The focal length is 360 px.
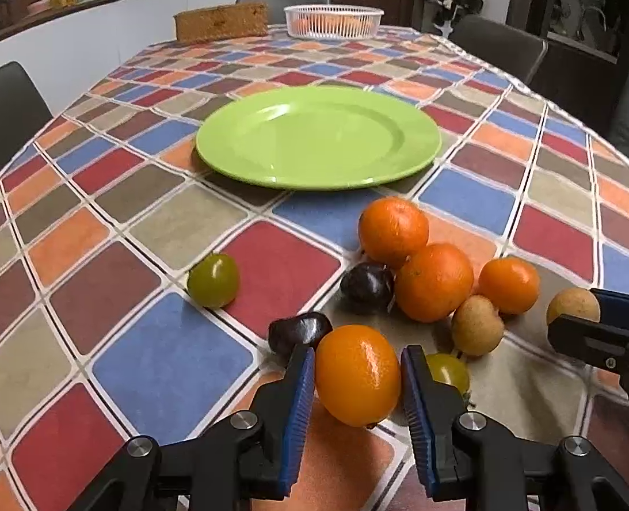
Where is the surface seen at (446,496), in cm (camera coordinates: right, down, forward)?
(2.7, 5.3, 6.1)

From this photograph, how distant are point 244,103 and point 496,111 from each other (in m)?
0.33

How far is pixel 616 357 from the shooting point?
9.6 cm

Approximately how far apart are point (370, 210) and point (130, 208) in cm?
18.7

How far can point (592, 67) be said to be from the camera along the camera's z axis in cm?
155.7

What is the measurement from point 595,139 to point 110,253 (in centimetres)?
60.2

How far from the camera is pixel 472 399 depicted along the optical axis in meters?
0.14

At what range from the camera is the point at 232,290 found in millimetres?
178

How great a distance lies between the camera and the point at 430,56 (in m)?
0.67

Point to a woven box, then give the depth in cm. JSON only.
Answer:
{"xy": [222, 22], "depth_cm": 77.3}

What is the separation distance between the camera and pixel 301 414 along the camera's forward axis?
0.295ft

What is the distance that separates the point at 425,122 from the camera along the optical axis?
1.027 feet

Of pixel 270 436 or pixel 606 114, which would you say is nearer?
pixel 270 436

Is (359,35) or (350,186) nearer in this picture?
(350,186)

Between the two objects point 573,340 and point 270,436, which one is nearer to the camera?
point 270,436

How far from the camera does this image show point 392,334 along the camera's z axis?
17.0 centimetres

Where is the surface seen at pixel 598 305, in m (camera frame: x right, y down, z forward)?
(0.140, 0.024, 0.133)

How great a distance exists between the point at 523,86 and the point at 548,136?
267 mm
